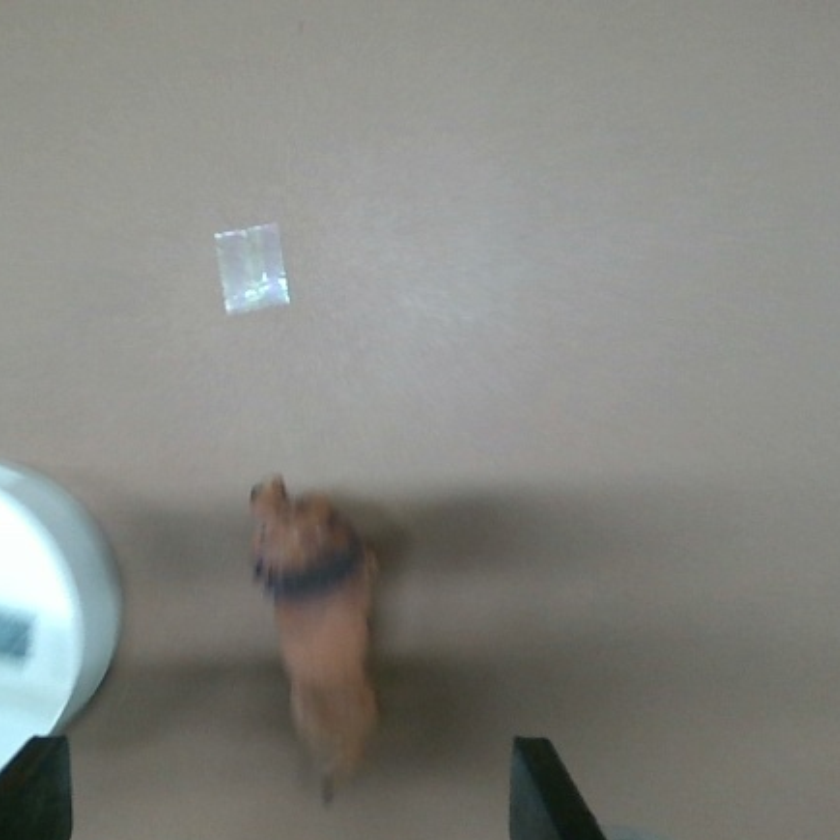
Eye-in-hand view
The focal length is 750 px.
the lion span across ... 3 cm.
